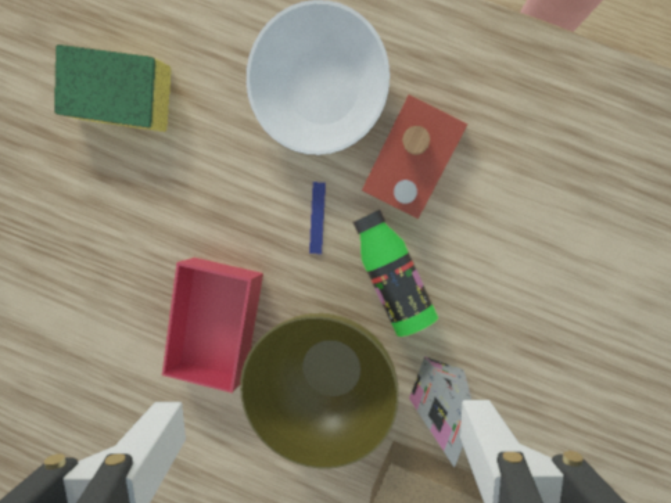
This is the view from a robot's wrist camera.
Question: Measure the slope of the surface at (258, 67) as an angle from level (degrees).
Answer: 58

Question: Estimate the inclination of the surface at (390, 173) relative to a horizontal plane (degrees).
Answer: 0

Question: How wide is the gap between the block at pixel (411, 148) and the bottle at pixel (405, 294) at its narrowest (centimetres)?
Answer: 0.8

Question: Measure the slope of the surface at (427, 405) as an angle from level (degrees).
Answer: 69

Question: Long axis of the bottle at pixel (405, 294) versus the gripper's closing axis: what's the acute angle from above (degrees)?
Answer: 65

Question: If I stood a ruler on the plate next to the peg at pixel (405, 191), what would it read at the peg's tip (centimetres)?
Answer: 2.1

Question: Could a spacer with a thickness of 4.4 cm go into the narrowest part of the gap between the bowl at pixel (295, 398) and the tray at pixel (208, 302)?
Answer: no

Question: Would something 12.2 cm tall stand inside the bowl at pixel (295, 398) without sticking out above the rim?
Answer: no

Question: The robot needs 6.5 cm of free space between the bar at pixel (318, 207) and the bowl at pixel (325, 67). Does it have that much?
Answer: no

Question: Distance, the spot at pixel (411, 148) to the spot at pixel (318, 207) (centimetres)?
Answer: 11.3

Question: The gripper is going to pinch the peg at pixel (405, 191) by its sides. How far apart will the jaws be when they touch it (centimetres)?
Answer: 2.1

